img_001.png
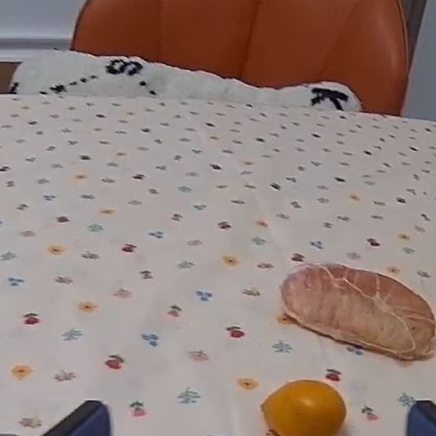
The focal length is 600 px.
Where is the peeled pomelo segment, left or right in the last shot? right
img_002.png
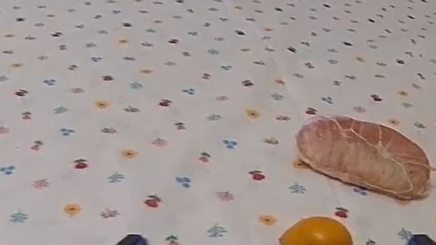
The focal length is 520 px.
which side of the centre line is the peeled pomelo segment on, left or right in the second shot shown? right
